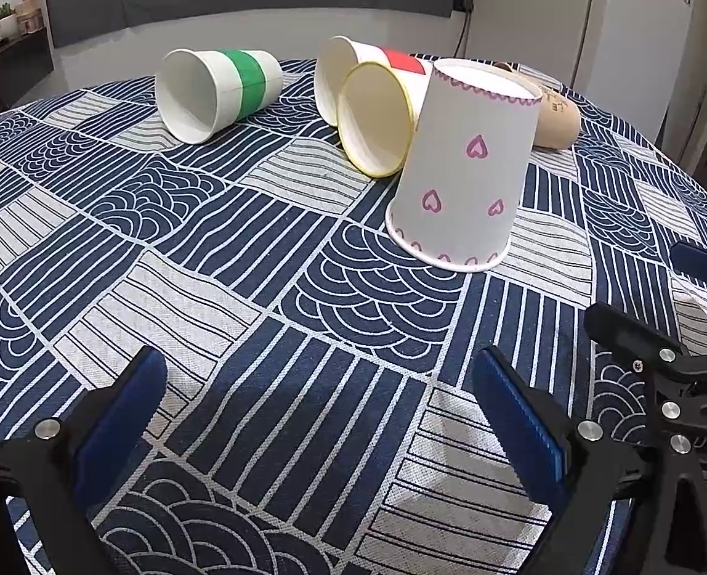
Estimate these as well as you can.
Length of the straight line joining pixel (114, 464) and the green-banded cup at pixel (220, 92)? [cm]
roughly 23 cm
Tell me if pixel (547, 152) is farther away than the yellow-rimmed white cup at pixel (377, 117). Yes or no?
Yes.
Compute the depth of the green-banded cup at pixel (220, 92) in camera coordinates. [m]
0.22 m, roughly.
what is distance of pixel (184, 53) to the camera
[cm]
Estimated at 21 cm.
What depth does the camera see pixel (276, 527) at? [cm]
About 10 cm.
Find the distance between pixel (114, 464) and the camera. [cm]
I'd estimate 7 cm.
